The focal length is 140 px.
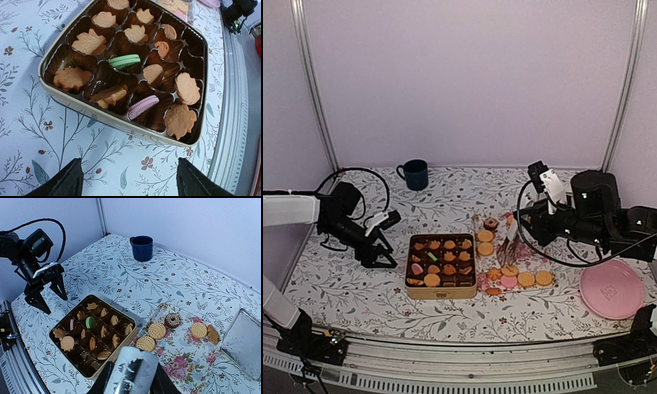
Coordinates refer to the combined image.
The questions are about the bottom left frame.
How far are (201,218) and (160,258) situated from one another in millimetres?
247

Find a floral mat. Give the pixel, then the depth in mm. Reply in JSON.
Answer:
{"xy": [228, 361], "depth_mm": 275}

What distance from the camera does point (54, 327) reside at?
0.34 m

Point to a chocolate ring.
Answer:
[172, 320]

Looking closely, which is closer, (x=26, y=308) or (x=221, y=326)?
(x=221, y=326)

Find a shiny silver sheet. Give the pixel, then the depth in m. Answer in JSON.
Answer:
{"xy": [245, 341], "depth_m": 0.295}

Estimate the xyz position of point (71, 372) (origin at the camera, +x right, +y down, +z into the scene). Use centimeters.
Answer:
(-15.5, 20.3, 30.4)

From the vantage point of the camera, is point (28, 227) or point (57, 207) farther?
point (57, 207)

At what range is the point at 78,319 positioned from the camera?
36.5cm

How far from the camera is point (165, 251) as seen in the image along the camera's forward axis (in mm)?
620

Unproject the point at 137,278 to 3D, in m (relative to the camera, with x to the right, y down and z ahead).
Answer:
(0.025, -0.062, 0.513)

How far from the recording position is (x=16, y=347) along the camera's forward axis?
13.75 inches

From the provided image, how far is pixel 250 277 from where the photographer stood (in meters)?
0.43

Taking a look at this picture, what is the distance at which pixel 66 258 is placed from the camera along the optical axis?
738mm

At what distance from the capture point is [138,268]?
0.55 meters

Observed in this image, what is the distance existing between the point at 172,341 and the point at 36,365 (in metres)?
0.40

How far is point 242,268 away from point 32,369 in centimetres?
83.2

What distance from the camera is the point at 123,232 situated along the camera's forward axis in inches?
30.05

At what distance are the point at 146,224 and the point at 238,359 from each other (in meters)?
0.67

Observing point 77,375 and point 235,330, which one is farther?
point 235,330
